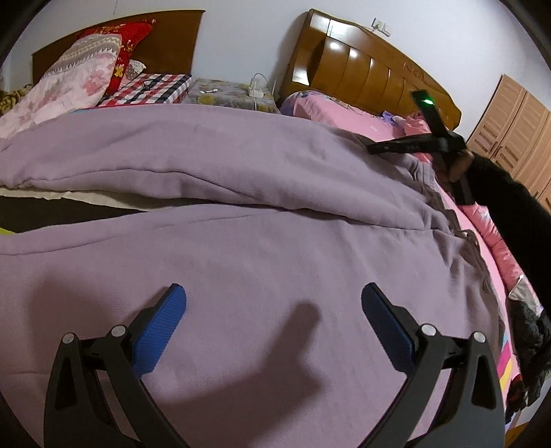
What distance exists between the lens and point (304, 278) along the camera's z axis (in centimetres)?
14.8

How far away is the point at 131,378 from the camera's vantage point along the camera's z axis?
4.0cm

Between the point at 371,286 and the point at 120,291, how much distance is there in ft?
0.48

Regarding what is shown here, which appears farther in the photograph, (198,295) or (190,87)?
(190,87)

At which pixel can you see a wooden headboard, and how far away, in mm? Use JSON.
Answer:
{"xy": [362, 65], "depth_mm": 966}

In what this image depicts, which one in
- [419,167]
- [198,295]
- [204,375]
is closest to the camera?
[204,375]

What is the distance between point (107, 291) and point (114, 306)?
0.01m

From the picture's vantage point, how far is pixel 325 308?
137mm

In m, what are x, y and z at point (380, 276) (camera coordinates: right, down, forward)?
(0.094, 0.044, 0.169)

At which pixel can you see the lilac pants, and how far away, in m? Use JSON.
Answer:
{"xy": [262, 214], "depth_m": 0.172}

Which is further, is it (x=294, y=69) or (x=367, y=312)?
(x=294, y=69)

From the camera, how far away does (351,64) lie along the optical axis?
37.58 inches

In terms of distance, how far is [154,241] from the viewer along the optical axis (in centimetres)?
12.9

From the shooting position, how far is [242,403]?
85 millimetres

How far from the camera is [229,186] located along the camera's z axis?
15.9 cm

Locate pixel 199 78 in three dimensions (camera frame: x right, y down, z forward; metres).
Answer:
(-0.467, -0.929, 1.027)

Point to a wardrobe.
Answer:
[517, 128]

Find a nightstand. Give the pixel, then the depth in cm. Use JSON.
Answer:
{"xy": [231, 93], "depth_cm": 93.5}

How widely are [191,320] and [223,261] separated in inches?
1.79

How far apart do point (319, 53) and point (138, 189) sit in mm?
1298

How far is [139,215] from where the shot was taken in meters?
0.14
